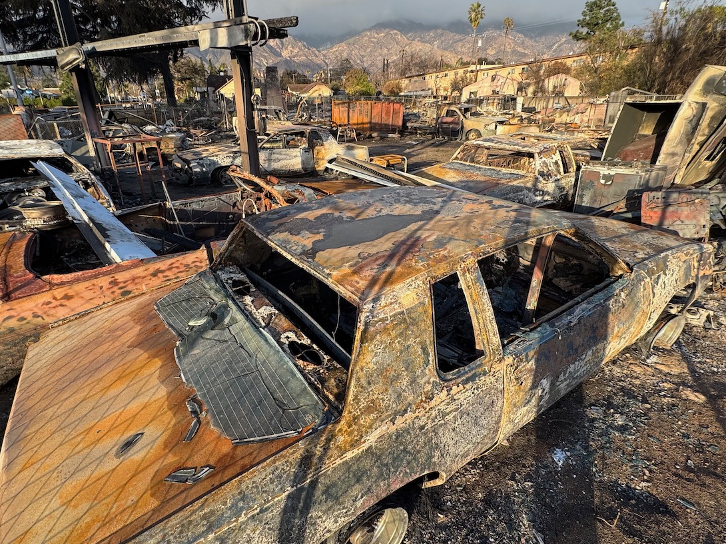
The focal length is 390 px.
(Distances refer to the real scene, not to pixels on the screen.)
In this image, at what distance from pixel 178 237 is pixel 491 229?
4.15 meters

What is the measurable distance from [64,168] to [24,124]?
12638 mm

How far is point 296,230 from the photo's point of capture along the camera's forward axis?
2311 millimetres

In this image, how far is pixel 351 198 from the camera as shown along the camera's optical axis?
2.82 meters

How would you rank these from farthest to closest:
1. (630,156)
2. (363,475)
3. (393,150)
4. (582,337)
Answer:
(393,150) > (630,156) > (582,337) > (363,475)

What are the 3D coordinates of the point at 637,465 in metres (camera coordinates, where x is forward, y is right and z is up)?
(2.87, 1.93, -1.37)

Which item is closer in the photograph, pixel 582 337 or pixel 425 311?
pixel 425 311

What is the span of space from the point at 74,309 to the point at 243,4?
21.3 feet

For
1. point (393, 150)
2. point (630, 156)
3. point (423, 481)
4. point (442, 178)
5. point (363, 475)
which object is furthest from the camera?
point (393, 150)

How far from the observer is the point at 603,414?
3.28 metres

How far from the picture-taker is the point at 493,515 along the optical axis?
251 centimetres

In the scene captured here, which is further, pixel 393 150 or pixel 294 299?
pixel 393 150

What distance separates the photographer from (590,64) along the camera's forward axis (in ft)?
88.1

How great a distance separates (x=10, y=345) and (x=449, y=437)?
2904 mm

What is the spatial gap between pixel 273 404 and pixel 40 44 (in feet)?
105

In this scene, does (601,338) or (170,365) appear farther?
(601,338)

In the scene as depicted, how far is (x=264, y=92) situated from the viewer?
81.2 feet

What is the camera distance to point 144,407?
5.61 feet

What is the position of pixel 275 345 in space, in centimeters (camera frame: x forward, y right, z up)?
(195, -44, -37)

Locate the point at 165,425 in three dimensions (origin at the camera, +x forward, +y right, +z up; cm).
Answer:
(162, -83, -64)

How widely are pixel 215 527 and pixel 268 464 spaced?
10.0 inches

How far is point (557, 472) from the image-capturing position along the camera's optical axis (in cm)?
280

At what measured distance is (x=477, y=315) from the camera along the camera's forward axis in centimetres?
206
